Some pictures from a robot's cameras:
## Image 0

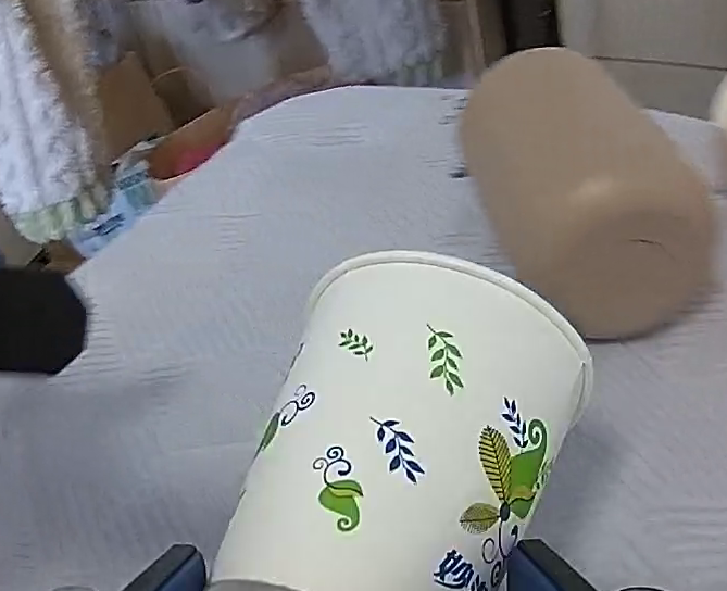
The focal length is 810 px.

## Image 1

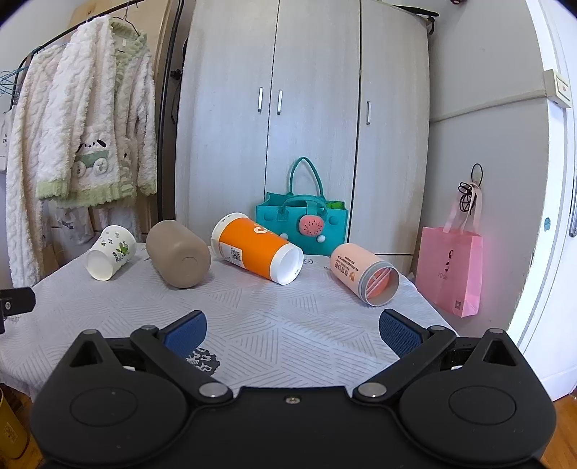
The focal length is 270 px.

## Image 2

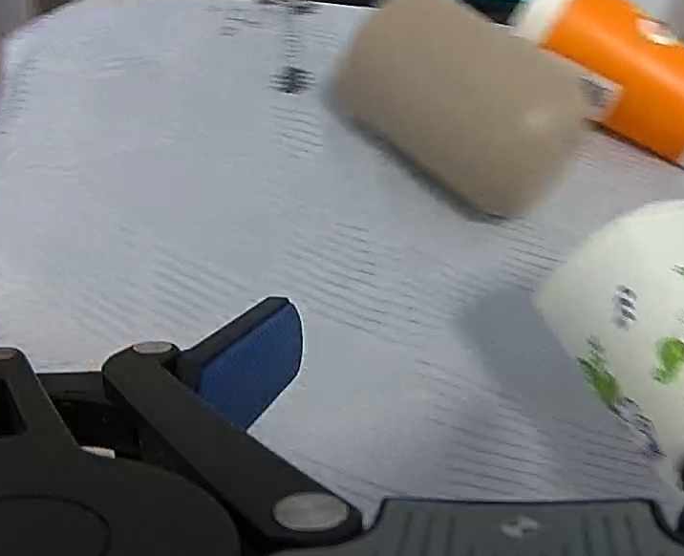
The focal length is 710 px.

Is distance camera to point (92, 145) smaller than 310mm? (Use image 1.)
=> nope
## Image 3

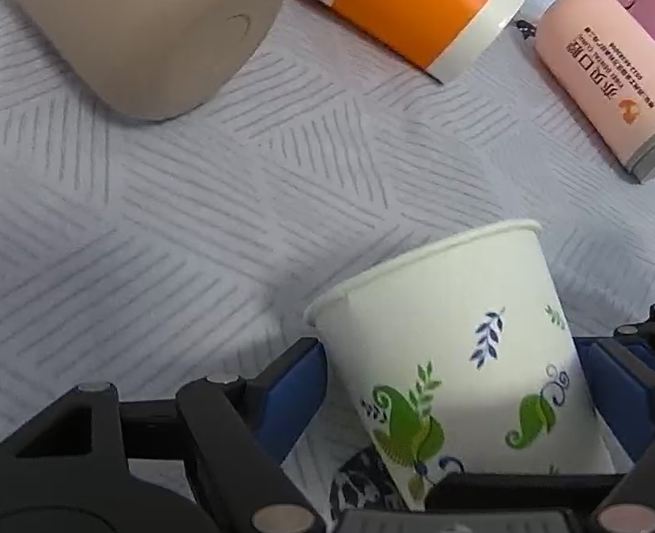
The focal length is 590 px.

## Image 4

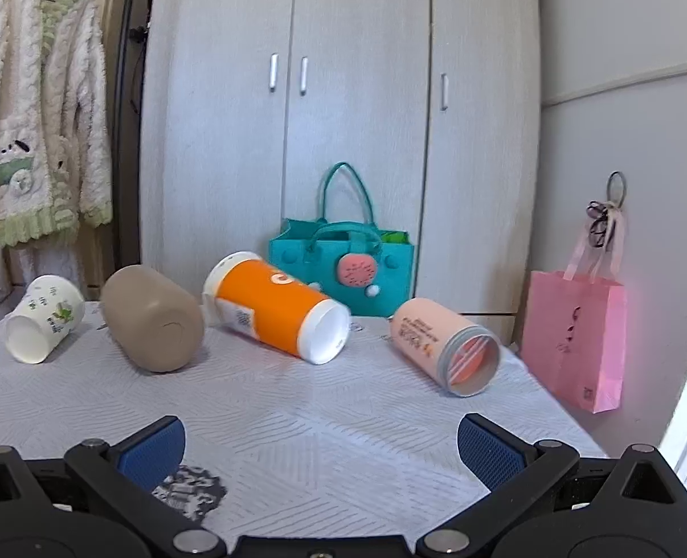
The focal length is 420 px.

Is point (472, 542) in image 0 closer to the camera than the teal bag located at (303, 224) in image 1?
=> yep
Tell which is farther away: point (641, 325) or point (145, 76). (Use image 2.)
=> point (145, 76)
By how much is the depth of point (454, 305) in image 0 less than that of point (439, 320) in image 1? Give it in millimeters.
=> 167mm
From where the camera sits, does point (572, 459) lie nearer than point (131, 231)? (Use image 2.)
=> yep
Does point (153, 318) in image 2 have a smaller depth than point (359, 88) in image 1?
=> yep
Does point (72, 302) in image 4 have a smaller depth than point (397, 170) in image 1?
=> yep
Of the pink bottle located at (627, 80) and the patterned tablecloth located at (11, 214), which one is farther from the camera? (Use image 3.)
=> the pink bottle
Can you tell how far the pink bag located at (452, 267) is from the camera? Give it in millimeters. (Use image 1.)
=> 797mm
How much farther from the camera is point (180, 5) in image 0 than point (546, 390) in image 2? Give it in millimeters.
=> 994mm
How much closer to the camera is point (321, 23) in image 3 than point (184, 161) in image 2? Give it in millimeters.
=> 68mm
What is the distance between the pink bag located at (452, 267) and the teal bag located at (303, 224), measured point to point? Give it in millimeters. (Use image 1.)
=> 531mm
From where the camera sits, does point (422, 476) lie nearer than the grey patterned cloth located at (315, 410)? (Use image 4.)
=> yep
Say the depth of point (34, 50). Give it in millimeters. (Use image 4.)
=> 559mm
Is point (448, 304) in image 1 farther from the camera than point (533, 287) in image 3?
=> yep
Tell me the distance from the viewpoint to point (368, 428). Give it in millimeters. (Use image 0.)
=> 133mm
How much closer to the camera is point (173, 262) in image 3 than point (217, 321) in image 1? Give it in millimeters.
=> 109mm
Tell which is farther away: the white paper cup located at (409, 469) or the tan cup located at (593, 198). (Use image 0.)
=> the tan cup
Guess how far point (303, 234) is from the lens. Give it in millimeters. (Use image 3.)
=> 197mm
